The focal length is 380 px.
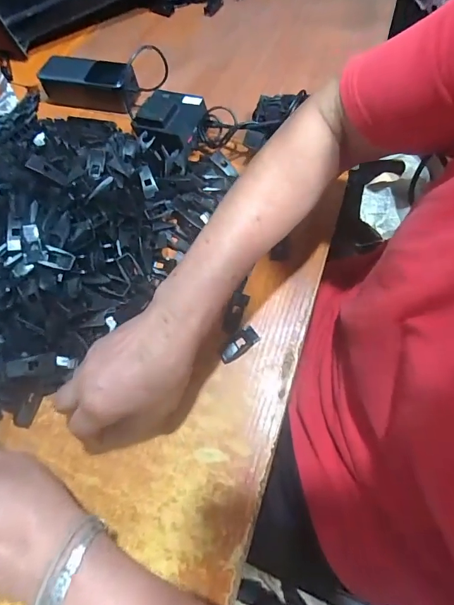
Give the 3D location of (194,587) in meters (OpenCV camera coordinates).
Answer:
(-0.022, 0.202, 0.347)

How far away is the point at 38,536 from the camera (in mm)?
297

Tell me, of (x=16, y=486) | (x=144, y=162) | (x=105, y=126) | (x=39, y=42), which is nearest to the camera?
(x=16, y=486)

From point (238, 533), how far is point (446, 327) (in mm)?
231

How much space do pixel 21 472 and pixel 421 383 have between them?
0.297 m

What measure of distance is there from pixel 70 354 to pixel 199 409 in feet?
0.444

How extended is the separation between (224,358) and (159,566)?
0.159 metres

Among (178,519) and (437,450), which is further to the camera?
(178,519)

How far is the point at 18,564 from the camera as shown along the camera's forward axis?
293mm

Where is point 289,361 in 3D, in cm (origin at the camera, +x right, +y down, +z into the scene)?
(6.2, 4.9, 39.2)

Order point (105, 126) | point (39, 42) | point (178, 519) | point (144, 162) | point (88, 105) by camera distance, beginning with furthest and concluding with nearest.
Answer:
point (39, 42) → point (88, 105) → point (105, 126) → point (144, 162) → point (178, 519)

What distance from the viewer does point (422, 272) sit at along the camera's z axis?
25.9 centimetres

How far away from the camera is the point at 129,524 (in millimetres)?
364

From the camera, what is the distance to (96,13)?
577mm

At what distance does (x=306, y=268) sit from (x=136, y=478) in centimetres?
25.0

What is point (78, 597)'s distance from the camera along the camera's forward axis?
28.1 cm

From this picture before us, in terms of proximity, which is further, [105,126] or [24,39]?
[24,39]

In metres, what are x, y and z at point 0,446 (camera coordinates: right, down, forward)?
(-0.201, 0.118, 0.393)

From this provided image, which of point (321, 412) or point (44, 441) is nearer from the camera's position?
point (44, 441)

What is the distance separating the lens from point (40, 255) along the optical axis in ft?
1.245

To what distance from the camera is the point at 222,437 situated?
0.380 meters

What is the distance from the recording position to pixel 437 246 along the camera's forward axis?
249 mm

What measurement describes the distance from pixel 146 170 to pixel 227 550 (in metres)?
0.367
